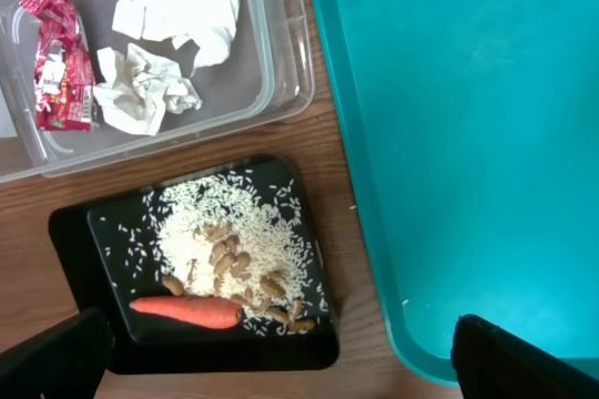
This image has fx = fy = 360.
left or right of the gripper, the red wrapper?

Left

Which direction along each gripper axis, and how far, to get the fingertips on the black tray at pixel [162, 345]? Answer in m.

Left by 0.135 m, then down by 0.251 m, then forward by 0.219 m

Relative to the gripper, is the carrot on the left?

Yes

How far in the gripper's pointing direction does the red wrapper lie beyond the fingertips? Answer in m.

0.274 m

